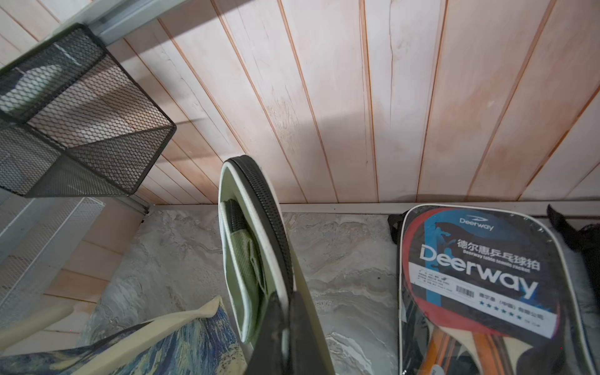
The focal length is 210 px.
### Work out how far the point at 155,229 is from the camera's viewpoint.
The camera is 610 mm from the point at 155,229.

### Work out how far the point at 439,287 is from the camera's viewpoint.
The camera is 266 mm from the point at 439,287.

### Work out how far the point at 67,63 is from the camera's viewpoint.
The camera is 211 mm from the point at 67,63.

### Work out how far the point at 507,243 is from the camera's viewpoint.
The camera is 265 mm from the point at 507,243.

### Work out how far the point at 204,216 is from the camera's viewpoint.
The camera is 563 mm from the point at 204,216.

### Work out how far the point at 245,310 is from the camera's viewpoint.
The camera is 131 mm from the point at 245,310.

